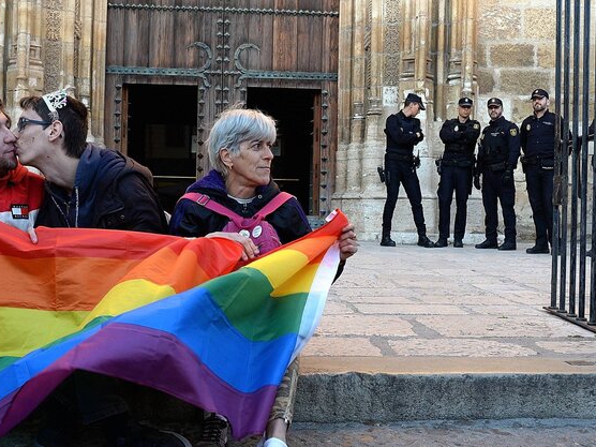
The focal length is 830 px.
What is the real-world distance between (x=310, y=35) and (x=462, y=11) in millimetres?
2127

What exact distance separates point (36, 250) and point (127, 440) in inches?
26.8

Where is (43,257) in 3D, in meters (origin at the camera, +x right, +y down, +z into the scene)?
(-0.82, 0.11, 2.63)

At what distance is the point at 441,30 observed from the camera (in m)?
11.2

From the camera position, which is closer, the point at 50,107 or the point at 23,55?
the point at 50,107

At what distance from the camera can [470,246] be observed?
1084 centimetres

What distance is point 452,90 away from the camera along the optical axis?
36.8 feet

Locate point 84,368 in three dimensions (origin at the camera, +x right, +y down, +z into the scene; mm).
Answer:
(-538, 364, 2065)

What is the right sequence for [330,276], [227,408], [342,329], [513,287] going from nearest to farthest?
[227,408], [330,276], [342,329], [513,287]

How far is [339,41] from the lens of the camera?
11754 millimetres

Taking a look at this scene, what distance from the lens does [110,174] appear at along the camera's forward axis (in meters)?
2.90

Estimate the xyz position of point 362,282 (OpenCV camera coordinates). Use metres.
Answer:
(0.47, 0.43, 6.06)

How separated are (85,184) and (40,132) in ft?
0.82

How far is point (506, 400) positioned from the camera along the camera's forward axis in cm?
305

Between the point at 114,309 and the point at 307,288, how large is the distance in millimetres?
635

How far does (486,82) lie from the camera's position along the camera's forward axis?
11.6 metres

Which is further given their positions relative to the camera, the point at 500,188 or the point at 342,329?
the point at 500,188

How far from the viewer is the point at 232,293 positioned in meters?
2.40

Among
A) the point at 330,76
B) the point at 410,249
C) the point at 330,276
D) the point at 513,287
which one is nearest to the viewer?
the point at 330,276

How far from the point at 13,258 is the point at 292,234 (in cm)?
99

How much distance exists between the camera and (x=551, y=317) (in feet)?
14.8

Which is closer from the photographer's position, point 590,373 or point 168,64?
point 590,373

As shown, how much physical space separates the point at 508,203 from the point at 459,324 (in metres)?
6.34
